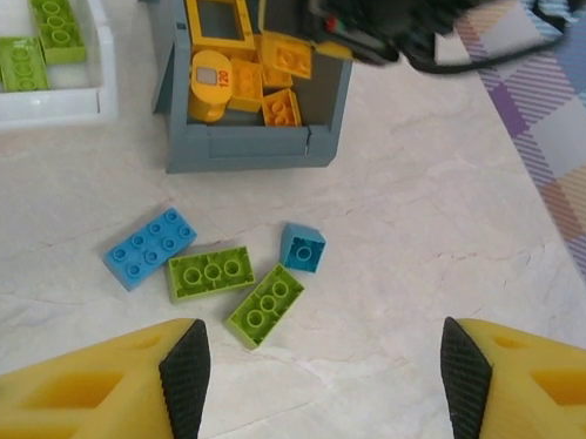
[request] How far forward along the tool axis does the small blue brick located at (302,248) sit relative to the gripper's fingertips?
[reply] 263 mm
[request] Do I correct left or right to get aligned with the white bin located at (35,109)?
[reply] Left
[request] Is the long blue brick located at (149,247) located on the left relative to the gripper in this image?
[reply] Yes
[request] Given the gripper's current pointing direction, how far ahead of the fingertips is the white bin located at (35,109)?
[reply] 258 mm
